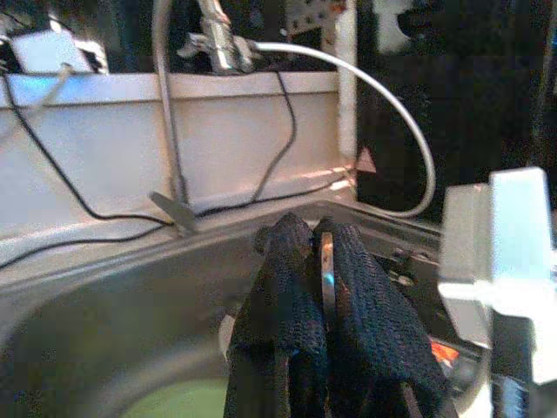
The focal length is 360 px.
> From this vantage point, how far off is the spot at (23, 105)?
Roughly 41.2 cm from the viewpoint.
> How much greater is the camera distance to the spot at (20, 117) than to the spot at (532, 337)?
It's 27.2 cm deeper.
> Which of the spot at (339, 351) and the spot at (305, 230) is at the greater distance from the camera?
The spot at (305, 230).
